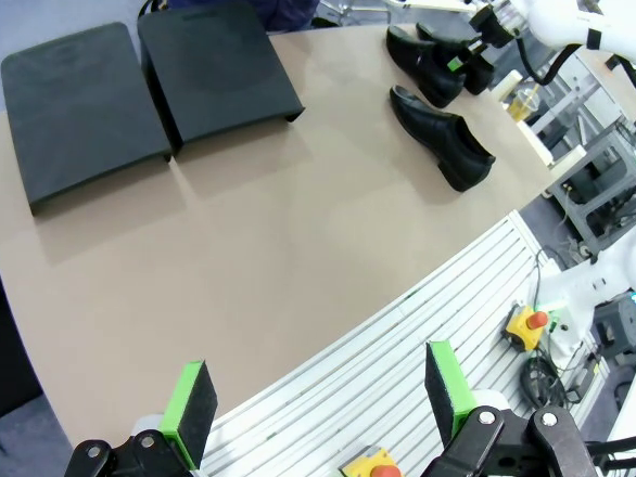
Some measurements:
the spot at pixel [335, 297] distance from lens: 0.572 meters
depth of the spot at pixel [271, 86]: 0.608 meters
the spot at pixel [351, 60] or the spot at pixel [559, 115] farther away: The spot at pixel [559, 115]
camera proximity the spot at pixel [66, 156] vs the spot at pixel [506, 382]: The spot at pixel [66, 156]
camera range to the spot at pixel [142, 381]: 0.430 meters
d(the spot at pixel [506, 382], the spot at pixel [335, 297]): 0.507 meters
